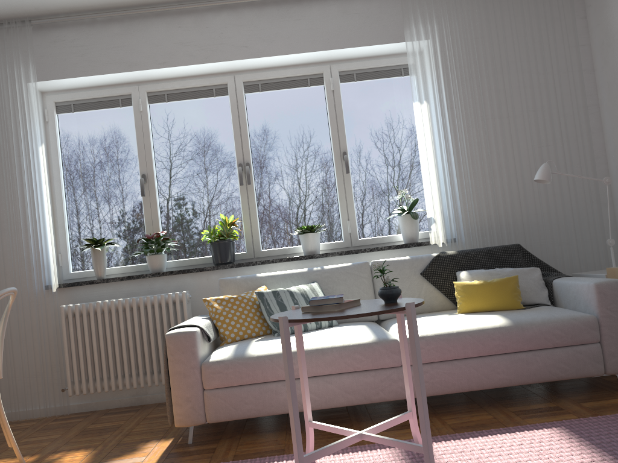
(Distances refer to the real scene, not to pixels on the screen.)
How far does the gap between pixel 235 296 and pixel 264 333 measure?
0.29 metres

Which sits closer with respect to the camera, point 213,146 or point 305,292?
point 305,292

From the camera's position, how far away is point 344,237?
13.7ft

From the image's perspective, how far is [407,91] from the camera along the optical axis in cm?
427

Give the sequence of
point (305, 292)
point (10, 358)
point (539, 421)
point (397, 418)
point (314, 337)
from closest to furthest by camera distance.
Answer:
point (397, 418), point (539, 421), point (314, 337), point (305, 292), point (10, 358)

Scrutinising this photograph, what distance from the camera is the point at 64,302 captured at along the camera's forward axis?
12.8 feet

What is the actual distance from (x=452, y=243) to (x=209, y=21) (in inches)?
96.4

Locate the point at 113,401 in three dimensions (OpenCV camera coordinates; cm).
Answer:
(-141, 116, 385)

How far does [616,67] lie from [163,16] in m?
3.30

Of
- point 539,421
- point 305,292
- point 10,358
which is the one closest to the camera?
point 539,421

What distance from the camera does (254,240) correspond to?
4.15m

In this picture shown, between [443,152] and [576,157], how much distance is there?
97 centimetres

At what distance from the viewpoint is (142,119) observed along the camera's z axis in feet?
13.7

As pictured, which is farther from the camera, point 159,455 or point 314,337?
point 314,337

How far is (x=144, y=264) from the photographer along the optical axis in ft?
13.6

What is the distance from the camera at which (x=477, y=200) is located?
389cm

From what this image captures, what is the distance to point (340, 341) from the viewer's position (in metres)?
2.83

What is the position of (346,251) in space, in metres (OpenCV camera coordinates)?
(0.27, 0.08, 3.91)

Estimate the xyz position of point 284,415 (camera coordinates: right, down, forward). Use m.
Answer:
(-0.14, 1.03, 3.14)

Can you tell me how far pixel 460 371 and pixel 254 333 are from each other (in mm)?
1200

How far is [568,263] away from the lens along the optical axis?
388 centimetres

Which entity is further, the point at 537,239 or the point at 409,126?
the point at 409,126

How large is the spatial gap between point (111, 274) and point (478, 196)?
9.29 ft
